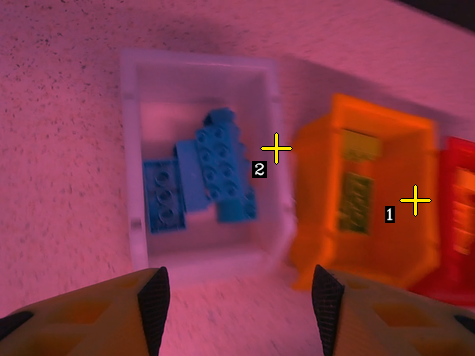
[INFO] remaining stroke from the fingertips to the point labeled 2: 5.8 inches.
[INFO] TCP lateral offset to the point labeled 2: Right by 1.1 inches.
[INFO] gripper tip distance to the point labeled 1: 10.0 inches.
